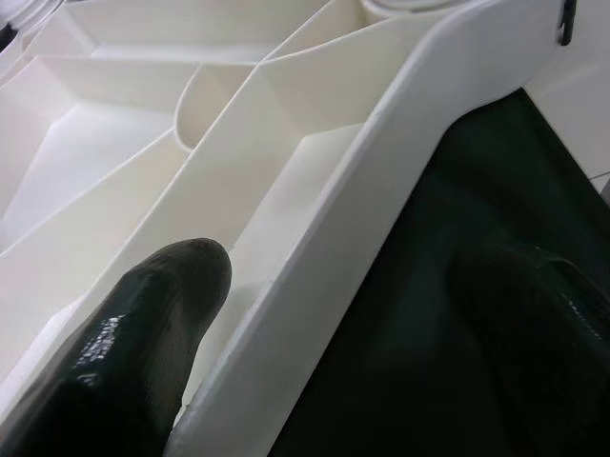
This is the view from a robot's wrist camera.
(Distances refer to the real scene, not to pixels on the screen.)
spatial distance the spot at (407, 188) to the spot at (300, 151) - 2in
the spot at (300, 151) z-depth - 6in
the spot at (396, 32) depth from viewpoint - 4in
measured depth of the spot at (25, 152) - 10in
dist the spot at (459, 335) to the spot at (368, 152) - 2in
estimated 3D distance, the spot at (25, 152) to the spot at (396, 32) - 10in
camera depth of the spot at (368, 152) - 3in
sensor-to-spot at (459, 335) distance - 4in
